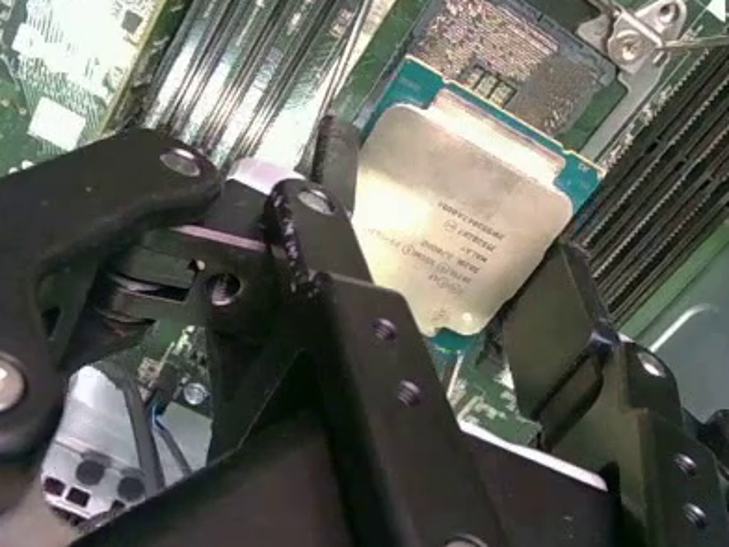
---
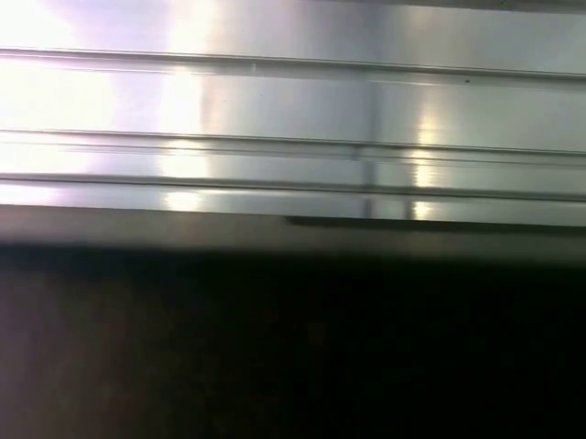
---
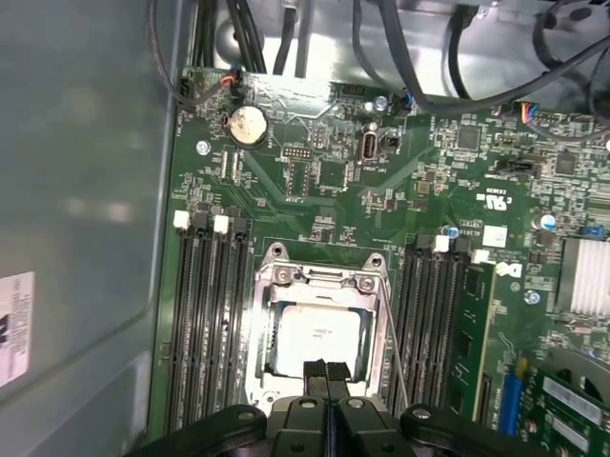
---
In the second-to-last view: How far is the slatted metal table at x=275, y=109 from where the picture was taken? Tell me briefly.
I'd estimate 0.190m.
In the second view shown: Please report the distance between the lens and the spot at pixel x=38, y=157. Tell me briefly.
About 0.190m.
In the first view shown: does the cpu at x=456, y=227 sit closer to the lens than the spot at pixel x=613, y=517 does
No.
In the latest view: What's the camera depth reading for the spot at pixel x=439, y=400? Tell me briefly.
That's 0.217m.
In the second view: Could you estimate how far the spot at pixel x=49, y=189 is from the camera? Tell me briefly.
Maybe 0.196m.
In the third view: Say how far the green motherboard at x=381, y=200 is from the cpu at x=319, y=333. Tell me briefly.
Looks like 0.083m.
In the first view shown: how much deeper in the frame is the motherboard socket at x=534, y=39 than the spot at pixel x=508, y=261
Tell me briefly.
The motherboard socket at x=534, y=39 sits 0.041m further back.
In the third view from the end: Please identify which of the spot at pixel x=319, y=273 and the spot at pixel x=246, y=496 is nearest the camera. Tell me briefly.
Going with the spot at pixel x=246, y=496.
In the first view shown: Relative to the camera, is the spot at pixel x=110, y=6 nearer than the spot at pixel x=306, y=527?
No.
